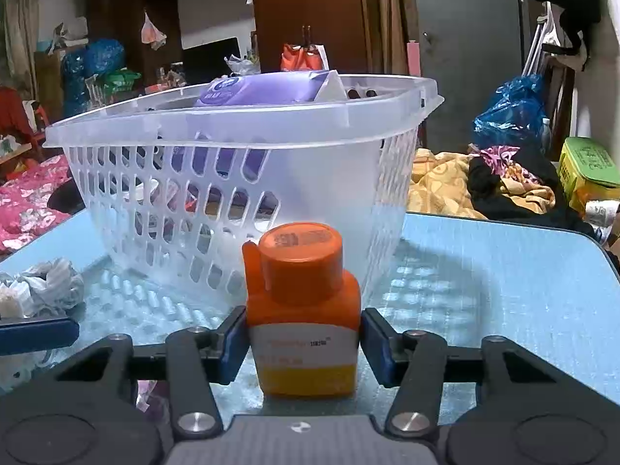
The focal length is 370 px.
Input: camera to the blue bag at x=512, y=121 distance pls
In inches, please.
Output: 49.2 inches from the camera.
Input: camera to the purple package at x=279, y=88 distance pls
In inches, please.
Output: 10.0 inches from the camera.
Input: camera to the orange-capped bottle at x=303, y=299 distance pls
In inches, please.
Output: 4.7 inches from the camera.
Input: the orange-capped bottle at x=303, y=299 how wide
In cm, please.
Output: Around 4.0 centimeters across.
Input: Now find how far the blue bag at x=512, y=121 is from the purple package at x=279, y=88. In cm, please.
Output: I'd say 134.5 centimeters.
